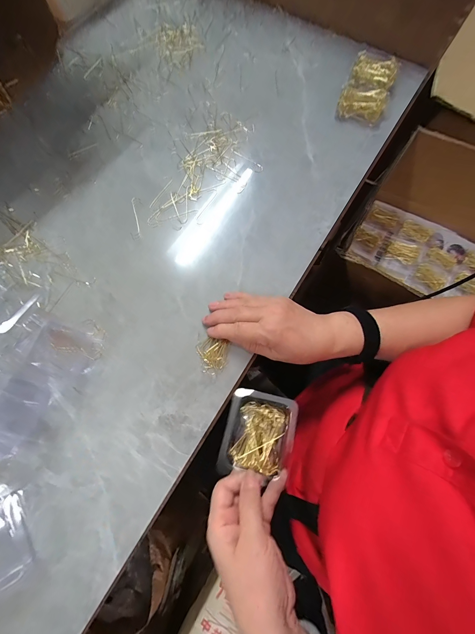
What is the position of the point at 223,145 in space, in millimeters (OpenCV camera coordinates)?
(-21, -267, 417)

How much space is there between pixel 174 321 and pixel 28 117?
43.5 centimetres

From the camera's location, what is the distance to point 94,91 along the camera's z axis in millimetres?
456

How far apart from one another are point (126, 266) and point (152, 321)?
87 millimetres

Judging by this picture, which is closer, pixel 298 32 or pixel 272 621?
pixel 272 621

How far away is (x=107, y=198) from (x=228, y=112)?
24.7cm

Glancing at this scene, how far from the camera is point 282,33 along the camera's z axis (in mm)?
507

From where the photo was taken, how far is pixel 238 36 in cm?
50.2

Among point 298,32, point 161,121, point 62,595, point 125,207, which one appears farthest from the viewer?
point 298,32

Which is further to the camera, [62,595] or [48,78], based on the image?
[48,78]

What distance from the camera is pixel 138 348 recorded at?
33.1 centimetres

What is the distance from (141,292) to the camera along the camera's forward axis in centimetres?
35.2

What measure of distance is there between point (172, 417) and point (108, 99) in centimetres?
51.8

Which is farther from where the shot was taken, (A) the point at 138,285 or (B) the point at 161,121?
(B) the point at 161,121

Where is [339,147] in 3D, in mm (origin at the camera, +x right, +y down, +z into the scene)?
(156, -260, 411)

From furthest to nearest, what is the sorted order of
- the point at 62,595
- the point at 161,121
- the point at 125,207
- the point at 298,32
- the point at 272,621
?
the point at 298,32 > the point at 161,121 > the point at 125,207 > the point at 62,595 > the point at 272,621

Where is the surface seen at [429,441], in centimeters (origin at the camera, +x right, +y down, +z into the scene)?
(14.4, 9.3, 20.2)

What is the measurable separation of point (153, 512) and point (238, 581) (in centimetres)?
11.5

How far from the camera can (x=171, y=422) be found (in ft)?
1.013

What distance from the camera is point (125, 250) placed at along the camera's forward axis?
369mm

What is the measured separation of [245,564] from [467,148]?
2.315 feet

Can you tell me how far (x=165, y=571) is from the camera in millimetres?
522

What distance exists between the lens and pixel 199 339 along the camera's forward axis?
33.1 cm
